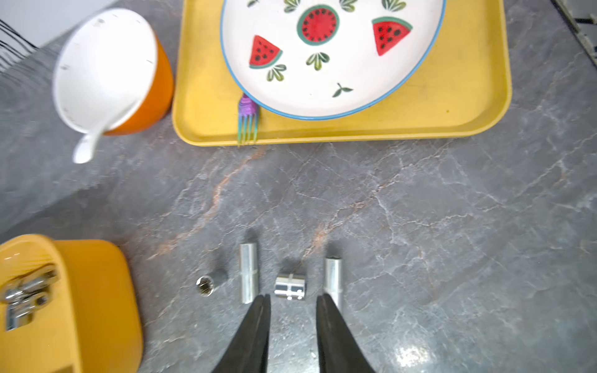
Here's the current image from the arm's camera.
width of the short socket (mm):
26
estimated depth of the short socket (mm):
176
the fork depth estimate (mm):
215
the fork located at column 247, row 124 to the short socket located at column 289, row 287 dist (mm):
151
